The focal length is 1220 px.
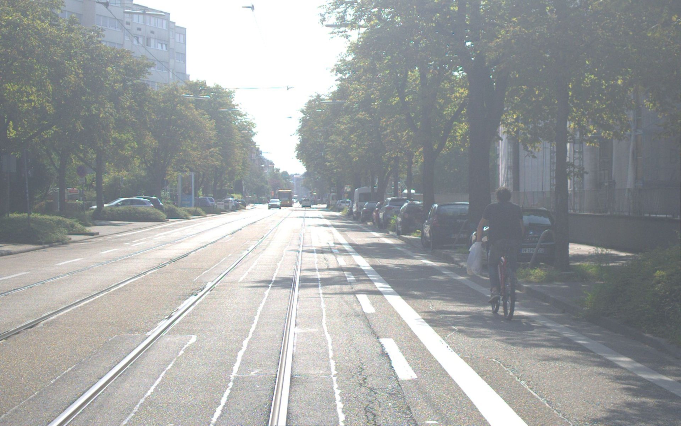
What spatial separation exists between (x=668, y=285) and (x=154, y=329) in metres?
6.05

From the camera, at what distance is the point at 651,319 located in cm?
1423

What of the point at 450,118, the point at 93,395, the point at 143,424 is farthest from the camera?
the point at 450,118

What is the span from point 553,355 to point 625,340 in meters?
2.31

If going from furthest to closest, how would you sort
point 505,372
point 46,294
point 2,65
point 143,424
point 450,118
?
1. point 450,118
2. point 2,65
3. point 46,294
4. point 505,372
5. point 143,424

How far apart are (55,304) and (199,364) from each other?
6.32 metres

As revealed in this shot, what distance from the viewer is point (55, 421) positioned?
8242 mm

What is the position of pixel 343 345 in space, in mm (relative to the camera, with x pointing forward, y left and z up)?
(12415, -49, -1391)

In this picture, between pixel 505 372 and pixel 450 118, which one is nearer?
pixel 505 372

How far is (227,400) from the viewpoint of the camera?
9.14 meters

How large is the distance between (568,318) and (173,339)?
612 centimetres

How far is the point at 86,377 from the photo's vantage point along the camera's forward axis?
1010 centimetres

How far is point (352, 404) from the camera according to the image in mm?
8919

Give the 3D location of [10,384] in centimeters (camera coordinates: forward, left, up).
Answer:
(971, 262, -139)

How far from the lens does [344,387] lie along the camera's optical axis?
32.1ft

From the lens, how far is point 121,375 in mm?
10287

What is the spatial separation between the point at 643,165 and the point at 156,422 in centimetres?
4299

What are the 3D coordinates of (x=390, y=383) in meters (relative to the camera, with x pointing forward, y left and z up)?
(9.86, -0.42, -1.41)

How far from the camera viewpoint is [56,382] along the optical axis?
974 centimetres

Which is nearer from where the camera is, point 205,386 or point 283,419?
point 283,419

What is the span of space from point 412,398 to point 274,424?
1.41 meters

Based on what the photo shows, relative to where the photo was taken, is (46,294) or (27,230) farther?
(27,230)

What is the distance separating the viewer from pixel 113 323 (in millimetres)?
14458
